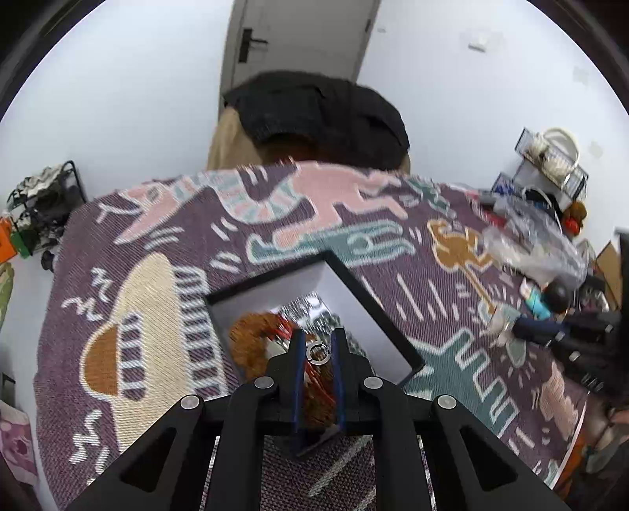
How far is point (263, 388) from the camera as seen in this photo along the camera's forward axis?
7.3cm

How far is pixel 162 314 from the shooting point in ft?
0.597

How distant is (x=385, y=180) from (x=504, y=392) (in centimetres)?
38.5

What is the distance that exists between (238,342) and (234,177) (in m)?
0.262

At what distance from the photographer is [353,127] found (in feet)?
1.648

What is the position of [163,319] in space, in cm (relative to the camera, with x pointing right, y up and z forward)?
(-13.5, -4.1, 17.9)

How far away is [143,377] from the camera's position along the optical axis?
0.143 meters

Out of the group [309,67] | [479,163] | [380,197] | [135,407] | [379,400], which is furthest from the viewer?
[309,67]

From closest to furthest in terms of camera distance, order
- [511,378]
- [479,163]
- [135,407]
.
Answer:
1. [135,407]
2. [511,378]
3. [479,163]

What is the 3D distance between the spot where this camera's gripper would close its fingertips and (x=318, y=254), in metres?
0.076

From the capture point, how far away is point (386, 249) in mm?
301

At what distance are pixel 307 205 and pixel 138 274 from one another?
23.1 cm

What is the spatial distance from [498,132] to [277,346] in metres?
1.062

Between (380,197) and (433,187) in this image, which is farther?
(433,187)

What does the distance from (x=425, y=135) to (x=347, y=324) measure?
3.828 feet

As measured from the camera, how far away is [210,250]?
0.242m

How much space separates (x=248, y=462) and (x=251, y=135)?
50.2cm

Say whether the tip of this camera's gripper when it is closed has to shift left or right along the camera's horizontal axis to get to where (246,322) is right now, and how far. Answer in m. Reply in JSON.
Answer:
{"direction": "left", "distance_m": 0.042}

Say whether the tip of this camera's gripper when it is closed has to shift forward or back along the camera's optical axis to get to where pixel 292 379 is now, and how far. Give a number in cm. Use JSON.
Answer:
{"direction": "back", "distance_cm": 5.1}

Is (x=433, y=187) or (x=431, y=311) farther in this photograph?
(x=433, y=187)

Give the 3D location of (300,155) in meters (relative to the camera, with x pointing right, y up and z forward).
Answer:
(-0.038, 0.269, 0.507)

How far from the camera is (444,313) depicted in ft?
0.825

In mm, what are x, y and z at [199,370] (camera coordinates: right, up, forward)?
(-91, -76, 162)

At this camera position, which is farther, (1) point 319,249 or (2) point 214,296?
(1) point 319,249

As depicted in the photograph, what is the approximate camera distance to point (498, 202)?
14.50 inches

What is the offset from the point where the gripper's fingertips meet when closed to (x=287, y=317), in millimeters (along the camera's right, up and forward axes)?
(-25, -3, 75)

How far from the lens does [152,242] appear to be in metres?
0.230
